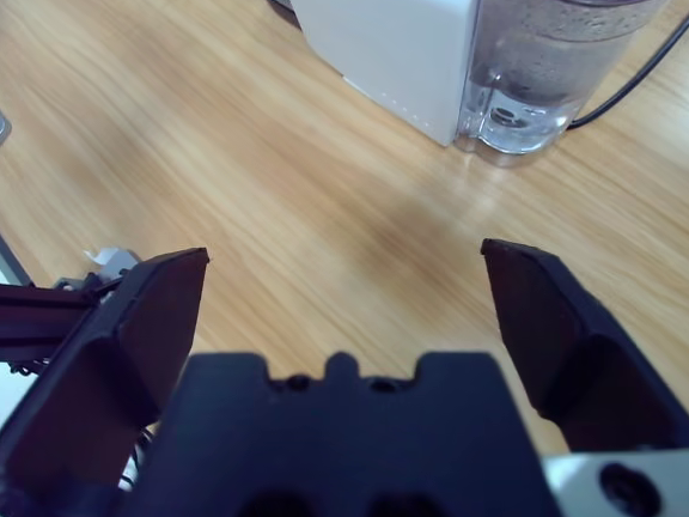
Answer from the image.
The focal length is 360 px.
Camera-to-surface at (109, 90) range in centimeters?
41.1
Which is nearer in depth, the surface at (10, 229) or the surface at (622, 107)?
surface at (622, 107)
I'm checking: the surface at (456, 306) further than 10 cm from the camera? Yes or no?
Yes
